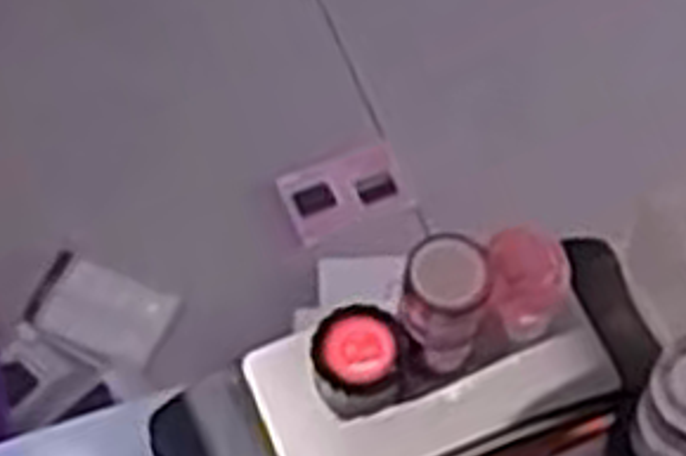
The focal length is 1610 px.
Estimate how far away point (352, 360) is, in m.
0.620
